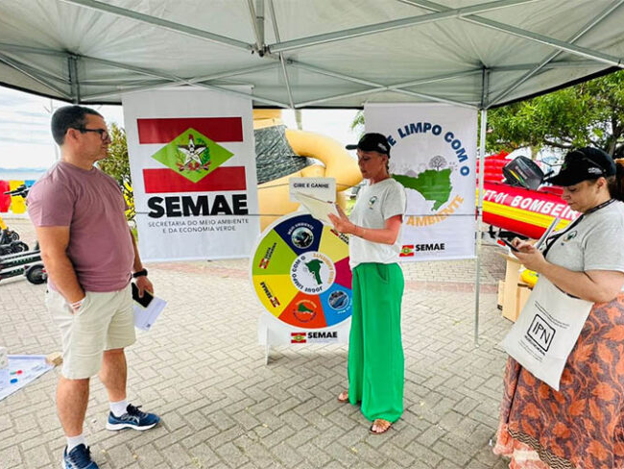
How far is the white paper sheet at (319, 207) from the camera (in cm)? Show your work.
Opposite edges: (294, 195), (338, 214)
Actual size ≈ 30.4 cm
Size in pixels = √((338 − 294)² + (214 − 195)²) = 48 px
Focal length ≈ 390 px
Depth = focal length × actual size ÷ size in pixels = 390 × 30.4 ÷ 48 = 247.0 cm
